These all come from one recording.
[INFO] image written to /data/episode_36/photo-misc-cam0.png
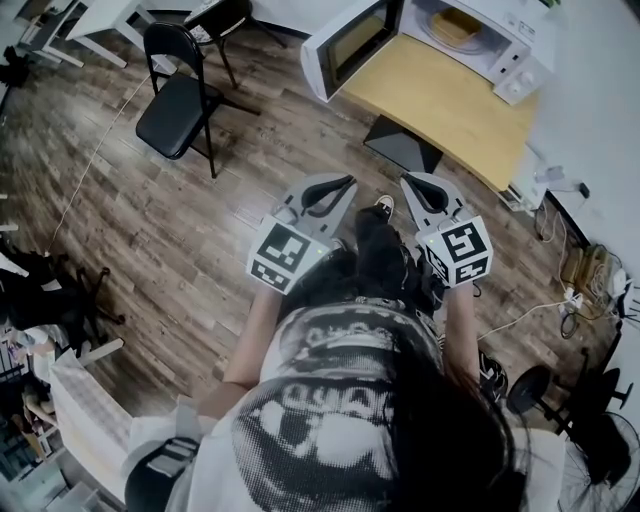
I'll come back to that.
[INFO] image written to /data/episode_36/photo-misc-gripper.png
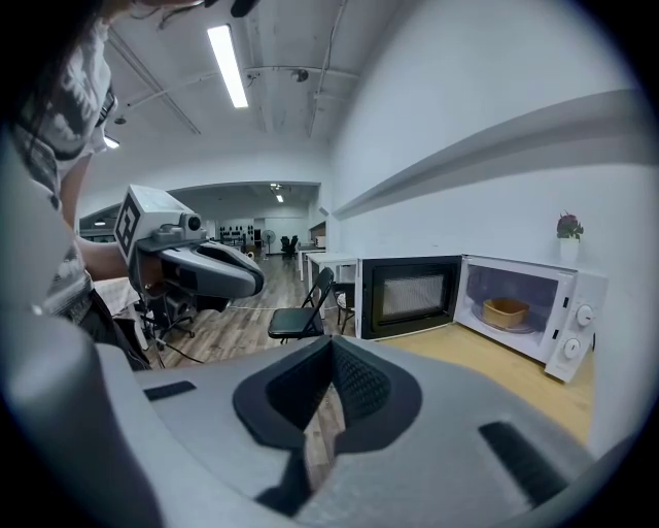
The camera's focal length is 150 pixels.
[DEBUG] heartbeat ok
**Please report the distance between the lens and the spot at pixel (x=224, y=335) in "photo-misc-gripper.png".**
1.37 meters

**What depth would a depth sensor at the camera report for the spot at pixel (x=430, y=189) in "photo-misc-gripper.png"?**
0.89 meters

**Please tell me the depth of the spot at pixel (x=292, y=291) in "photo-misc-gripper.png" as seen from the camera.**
2.87 meters

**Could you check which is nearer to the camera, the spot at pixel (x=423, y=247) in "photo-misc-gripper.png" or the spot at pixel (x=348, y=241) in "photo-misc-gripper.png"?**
The spot at pixel (x=423, y=247) in "photo-misc-gripper.png"

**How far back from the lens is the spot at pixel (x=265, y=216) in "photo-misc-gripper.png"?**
4.39 meters

